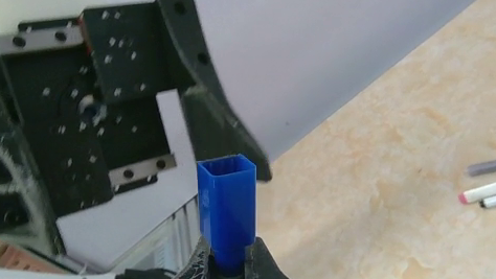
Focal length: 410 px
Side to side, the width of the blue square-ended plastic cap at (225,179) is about 1.5 centimeters.
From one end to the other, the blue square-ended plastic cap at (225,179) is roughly 3.4 centimeters.
